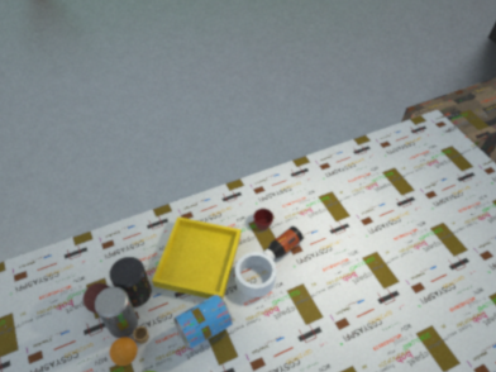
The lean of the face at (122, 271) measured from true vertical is 90°.
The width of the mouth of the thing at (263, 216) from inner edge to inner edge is 2 inches.
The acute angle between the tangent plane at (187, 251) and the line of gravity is 90°.
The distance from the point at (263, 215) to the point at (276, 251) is 5 inches.
